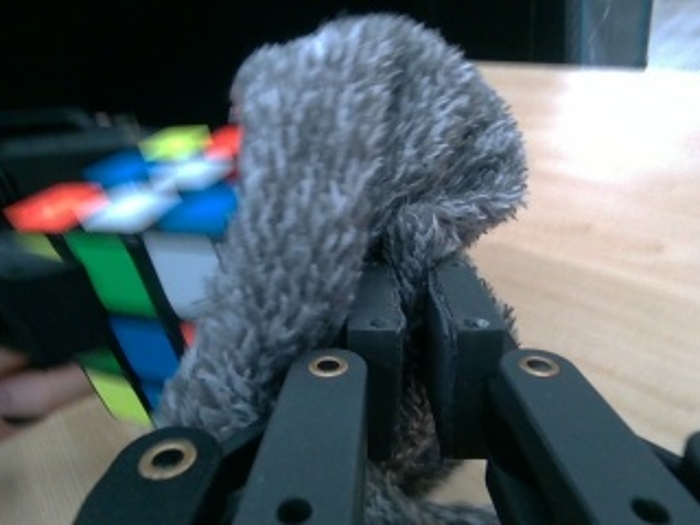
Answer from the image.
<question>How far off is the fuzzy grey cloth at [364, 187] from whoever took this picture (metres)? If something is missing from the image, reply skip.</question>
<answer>0.08</answer>
